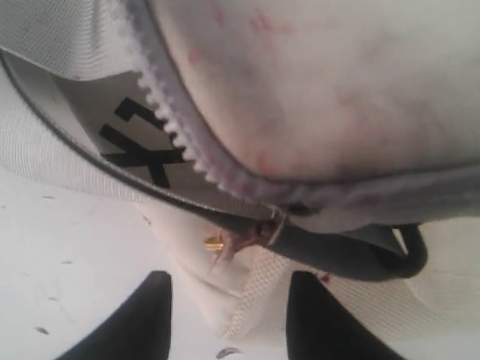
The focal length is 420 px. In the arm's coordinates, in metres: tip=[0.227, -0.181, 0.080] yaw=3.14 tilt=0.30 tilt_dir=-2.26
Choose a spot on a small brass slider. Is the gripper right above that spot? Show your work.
Small brass slider: pixel (217, 244)
Spot straight below the gripper: (208, 249)
Offset right in the picture ≈ 0.004 m
Offset up in the picture ≈ 0.002 m
Picture right, in the arm's axes = (cos(yaw), sin(yaw)) = (cos(3.14), sin(3.14)) = (-1.000, 0.002)
Picture up, in the arm's axes = (-sin(yaw), cos(yaw)) = (-0.002, -1.000)
Move = offset right × picture right + offset up × picture up = 0.004 × (-1.000, 0.002) + 0.002 × (-0.002, -1.000) = (-0.004, -0.002) m
New position = tip + move = (0.227, -0.181) + (-0.004, -0.002) = (0.223, -0.183) m
Distance to move = √((-0.004)² + (-0.002)²) = 0.004 m
Lined up (within 0.02 m)? 0.004 < 0.02, so yes
